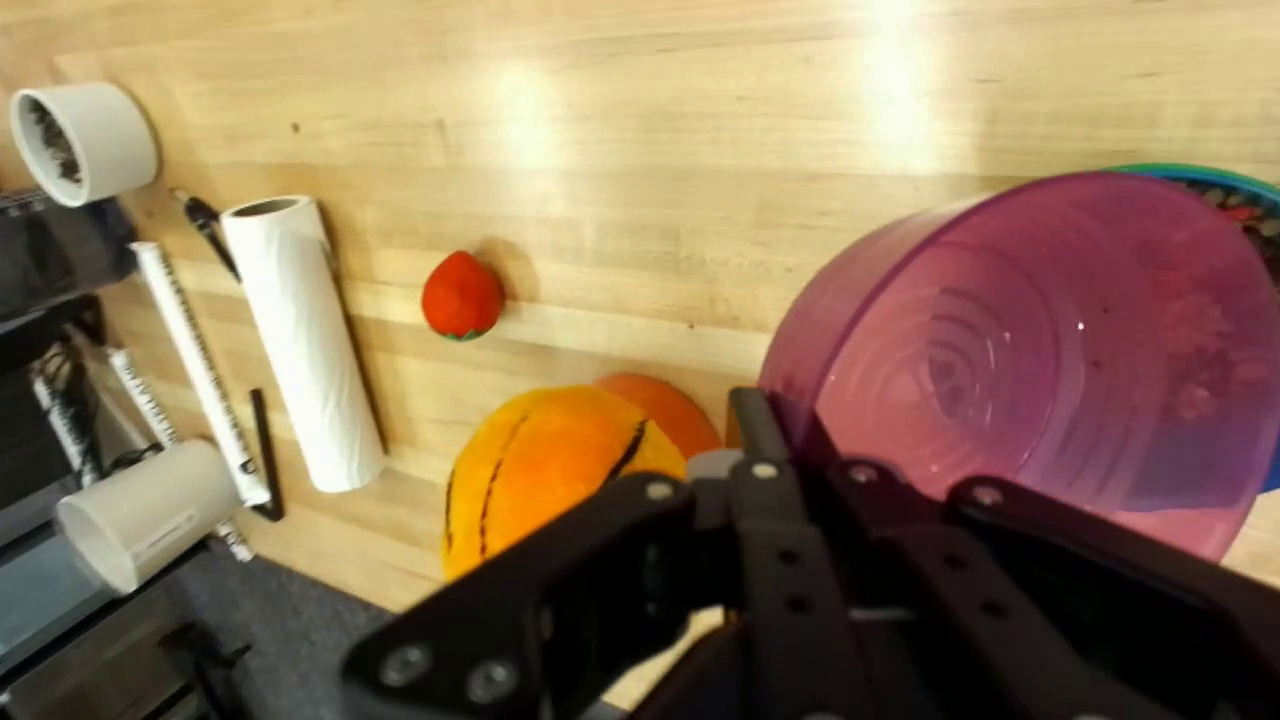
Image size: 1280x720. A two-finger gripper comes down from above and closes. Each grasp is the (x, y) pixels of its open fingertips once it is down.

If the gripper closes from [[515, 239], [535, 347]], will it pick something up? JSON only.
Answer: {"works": false, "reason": "misses"}

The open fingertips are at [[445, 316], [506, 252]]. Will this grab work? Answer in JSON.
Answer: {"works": true}

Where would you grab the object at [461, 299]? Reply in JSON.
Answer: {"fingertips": [[470, 235], [490, 340]]}

